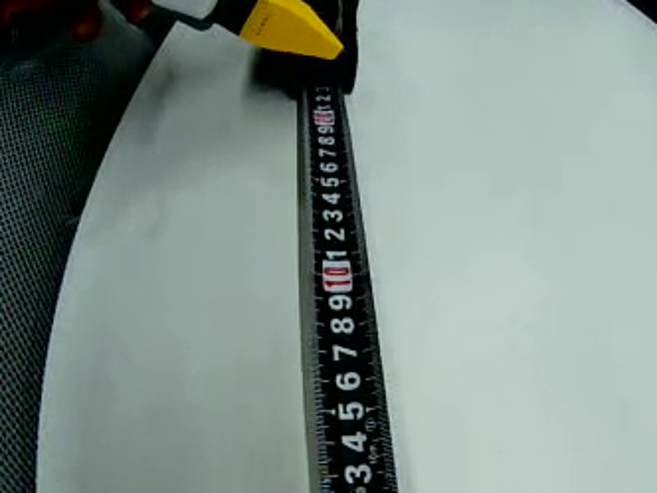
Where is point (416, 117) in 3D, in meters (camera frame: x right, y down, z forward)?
(0.044, -0.068, 0.209)

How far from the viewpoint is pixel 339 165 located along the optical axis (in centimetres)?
18.5

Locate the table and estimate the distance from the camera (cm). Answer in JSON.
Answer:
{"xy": [624, 331], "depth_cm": 13.6}

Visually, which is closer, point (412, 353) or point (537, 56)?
point (412, 353)

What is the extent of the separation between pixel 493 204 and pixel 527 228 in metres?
0.018

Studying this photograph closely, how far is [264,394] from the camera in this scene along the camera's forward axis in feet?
0.452

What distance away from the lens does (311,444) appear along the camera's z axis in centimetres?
12.0

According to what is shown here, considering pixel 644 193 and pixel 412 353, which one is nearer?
pixel 412 353

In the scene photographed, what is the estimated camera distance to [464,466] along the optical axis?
117 mm

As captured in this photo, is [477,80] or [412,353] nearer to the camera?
[412,353]

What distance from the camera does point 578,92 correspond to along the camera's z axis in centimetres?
22.2

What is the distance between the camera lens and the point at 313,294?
0.145 m

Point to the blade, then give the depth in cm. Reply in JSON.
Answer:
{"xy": [341, 311], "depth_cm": 14.1}

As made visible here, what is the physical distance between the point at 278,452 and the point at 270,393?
2.1 centimetres

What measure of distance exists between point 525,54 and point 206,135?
0.210 m

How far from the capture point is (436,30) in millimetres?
262

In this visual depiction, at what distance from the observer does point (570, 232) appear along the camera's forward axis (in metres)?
0.164

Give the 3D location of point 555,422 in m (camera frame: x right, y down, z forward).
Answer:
(0.079, 0.059, 0.121)

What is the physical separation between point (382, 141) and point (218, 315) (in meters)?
0.111
